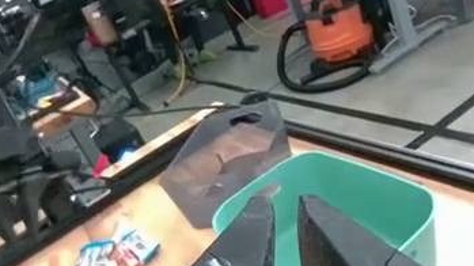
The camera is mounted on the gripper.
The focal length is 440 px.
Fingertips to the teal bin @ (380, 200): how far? 340 millimeters
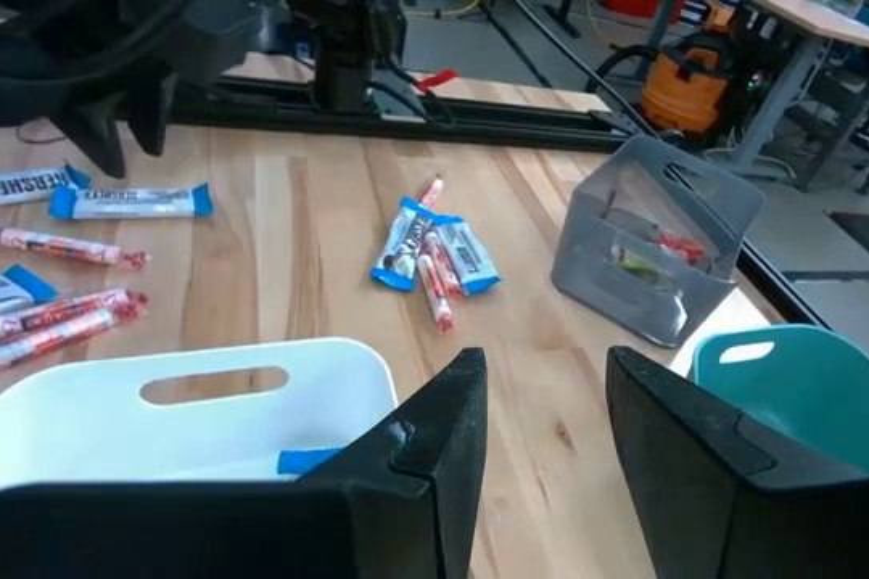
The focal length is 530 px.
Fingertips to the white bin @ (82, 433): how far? 211 millimeters
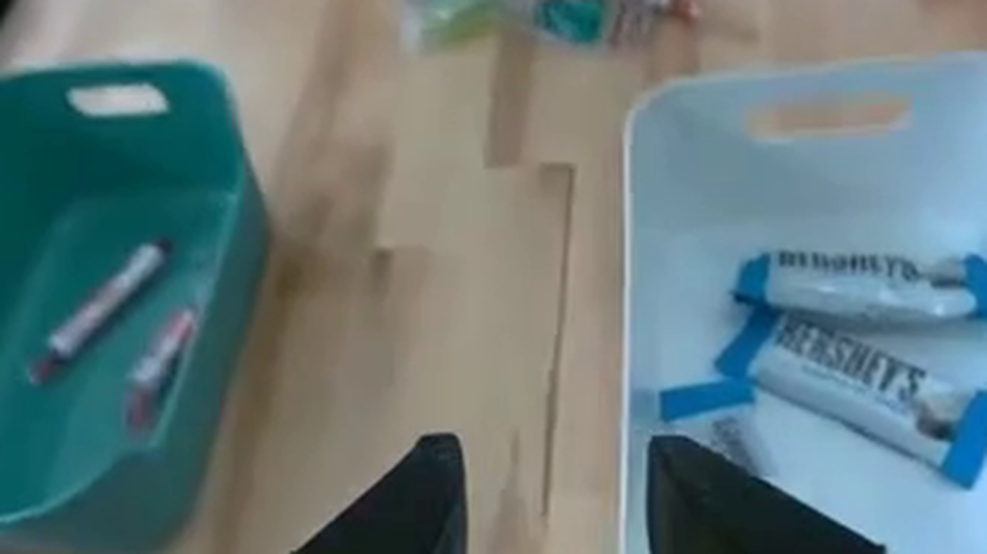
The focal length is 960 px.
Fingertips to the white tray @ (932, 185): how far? 305 millimeters
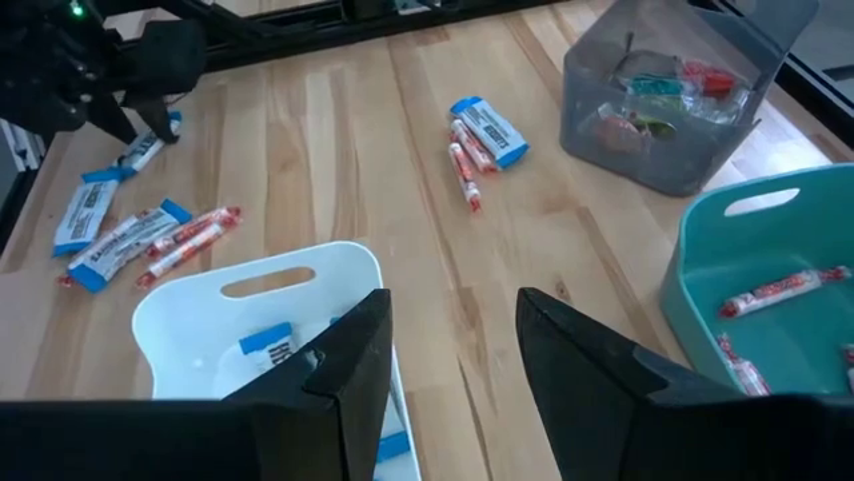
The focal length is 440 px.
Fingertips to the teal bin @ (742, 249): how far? 273 millimeters
